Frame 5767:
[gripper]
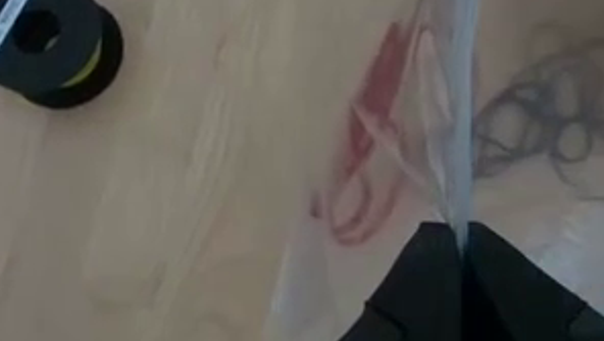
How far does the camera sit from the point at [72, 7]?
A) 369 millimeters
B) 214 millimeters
A
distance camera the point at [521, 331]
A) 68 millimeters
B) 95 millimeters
A
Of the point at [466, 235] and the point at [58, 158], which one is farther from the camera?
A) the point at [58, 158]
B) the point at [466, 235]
A
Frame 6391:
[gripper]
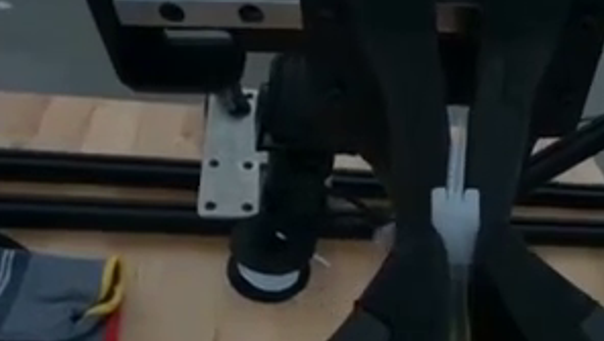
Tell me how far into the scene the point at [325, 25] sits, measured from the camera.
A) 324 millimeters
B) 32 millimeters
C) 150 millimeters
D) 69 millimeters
C
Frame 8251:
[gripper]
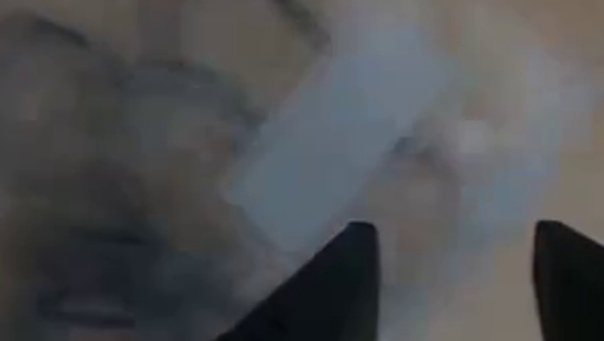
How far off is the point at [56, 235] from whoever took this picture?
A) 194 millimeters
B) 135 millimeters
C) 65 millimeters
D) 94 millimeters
B
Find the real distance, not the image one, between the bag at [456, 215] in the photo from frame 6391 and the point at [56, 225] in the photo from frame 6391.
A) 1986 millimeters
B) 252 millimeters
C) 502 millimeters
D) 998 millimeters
C
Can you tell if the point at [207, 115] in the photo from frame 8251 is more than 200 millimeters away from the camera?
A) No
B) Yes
A
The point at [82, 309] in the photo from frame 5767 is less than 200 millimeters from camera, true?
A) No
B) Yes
A
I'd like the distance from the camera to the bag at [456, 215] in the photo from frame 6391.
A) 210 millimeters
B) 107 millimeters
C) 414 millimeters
B
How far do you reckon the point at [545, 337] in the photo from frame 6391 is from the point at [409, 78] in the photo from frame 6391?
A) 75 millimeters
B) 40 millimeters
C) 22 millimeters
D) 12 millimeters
A
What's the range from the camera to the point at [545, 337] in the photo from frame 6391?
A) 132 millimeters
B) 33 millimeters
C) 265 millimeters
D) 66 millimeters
D
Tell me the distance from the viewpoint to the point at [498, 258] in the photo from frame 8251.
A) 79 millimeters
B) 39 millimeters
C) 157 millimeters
C
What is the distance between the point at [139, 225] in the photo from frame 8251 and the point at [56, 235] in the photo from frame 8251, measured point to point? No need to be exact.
15 millimeters
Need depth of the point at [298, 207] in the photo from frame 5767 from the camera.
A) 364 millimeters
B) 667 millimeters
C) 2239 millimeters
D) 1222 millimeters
A
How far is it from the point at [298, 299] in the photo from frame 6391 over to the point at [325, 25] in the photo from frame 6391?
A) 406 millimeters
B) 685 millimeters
A
